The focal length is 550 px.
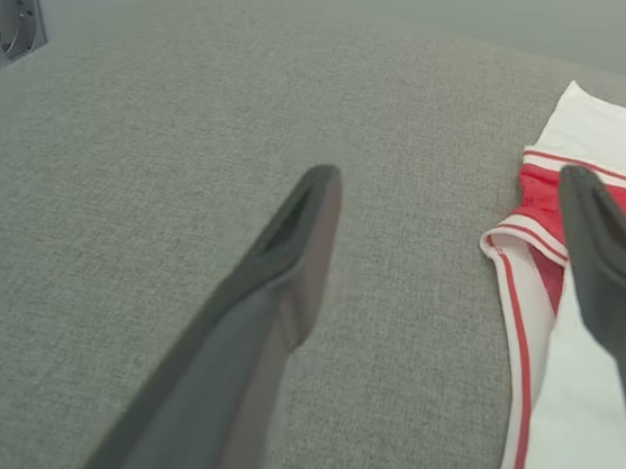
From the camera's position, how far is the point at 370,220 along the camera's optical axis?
27.3cm

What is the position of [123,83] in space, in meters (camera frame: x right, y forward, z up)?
(-0.116, 0.359, 0.095)

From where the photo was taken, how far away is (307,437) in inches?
8.20

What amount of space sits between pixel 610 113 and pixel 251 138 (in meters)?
0.251

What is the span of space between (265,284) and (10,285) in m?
0.201

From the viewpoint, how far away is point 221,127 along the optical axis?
0.324 meters

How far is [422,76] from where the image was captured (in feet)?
1.247

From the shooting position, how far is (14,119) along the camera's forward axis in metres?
0.331

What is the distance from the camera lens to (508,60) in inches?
16.90

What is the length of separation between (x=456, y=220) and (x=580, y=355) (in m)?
0.092

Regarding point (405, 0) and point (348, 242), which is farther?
point (405, 0)

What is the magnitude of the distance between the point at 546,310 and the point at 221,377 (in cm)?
20.1

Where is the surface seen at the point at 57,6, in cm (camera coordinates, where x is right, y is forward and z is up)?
(-39.7, 90.5, 36.0)

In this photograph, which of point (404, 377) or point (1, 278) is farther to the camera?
point (1, 278)

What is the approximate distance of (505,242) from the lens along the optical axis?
0.259m

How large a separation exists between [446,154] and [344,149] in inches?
2.37

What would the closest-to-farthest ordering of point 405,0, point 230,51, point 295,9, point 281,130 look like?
point 281,130 < point 230,51 < point 295,9 < point 405,0

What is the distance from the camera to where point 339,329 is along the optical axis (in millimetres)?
233

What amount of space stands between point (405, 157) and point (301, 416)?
0.155 meters

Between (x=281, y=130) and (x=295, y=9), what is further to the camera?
(x=295, y=9)

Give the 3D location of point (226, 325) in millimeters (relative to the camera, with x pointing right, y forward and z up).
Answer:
(-11, 78, -12)

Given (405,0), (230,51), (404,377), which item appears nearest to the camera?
(404,377)

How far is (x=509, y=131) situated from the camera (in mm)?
335
